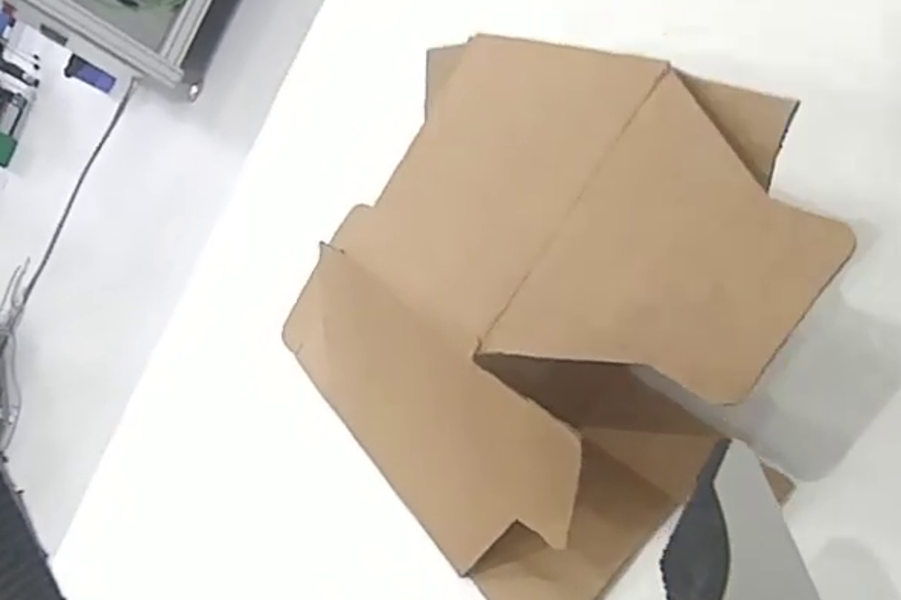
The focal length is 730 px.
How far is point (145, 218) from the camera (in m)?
2.76
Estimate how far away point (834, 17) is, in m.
0.19
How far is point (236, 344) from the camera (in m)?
0.41
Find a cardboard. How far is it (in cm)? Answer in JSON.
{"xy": [576, 224], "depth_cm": 16.8}
